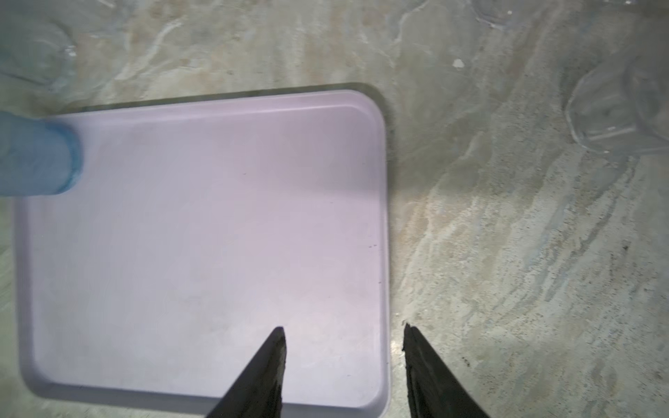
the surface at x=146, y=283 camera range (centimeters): 23
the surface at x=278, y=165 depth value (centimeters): 22
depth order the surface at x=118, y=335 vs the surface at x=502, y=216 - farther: surface at x=118, y=335
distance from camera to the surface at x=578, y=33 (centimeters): 19
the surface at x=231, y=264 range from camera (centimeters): 22
